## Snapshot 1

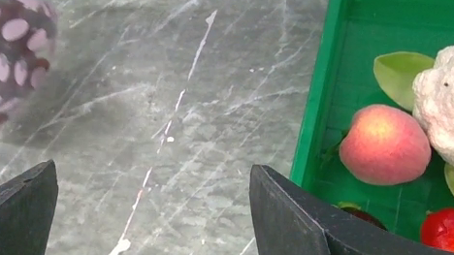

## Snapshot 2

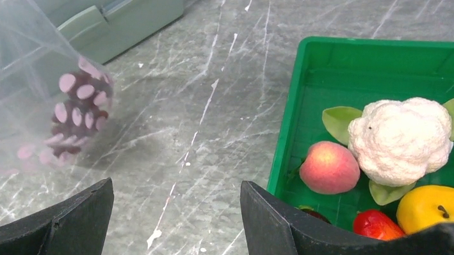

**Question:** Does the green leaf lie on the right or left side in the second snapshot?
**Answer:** right

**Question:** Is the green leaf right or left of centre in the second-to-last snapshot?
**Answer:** right

